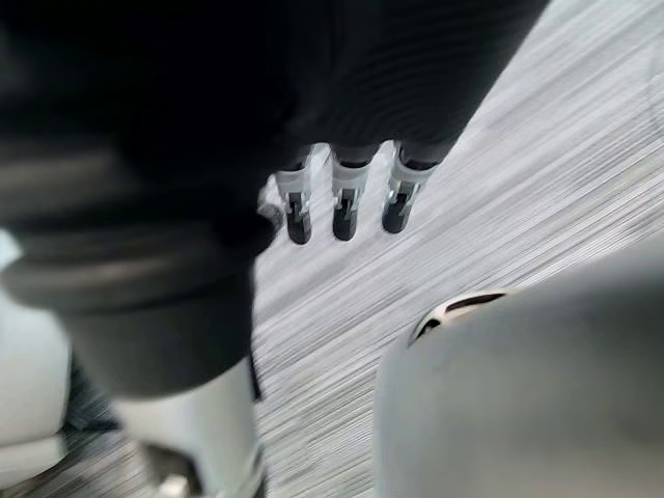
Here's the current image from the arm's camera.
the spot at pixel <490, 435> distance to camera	0.163 m
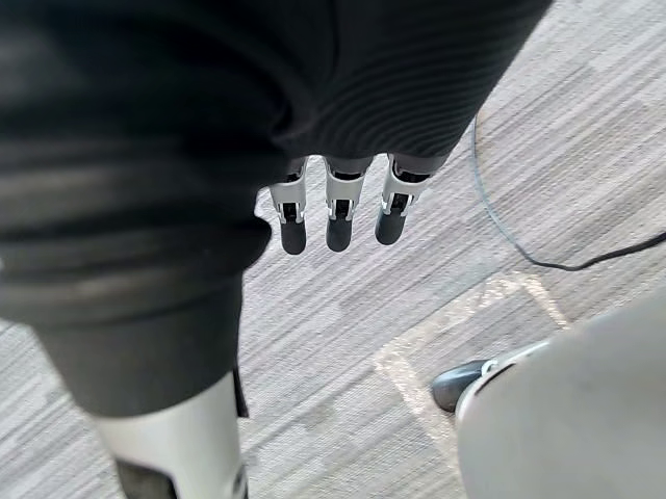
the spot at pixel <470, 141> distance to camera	0.567 m
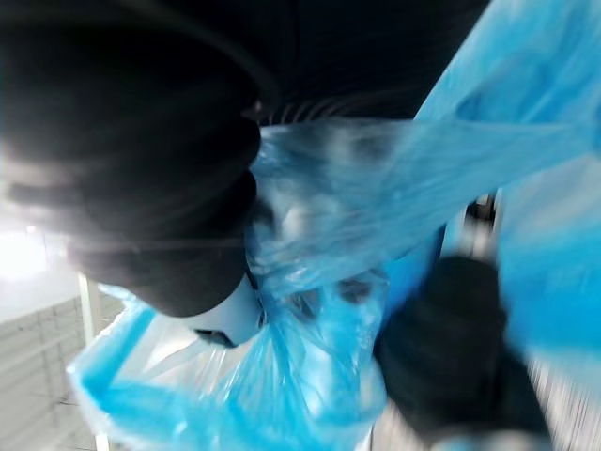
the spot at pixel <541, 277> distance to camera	0.129 m
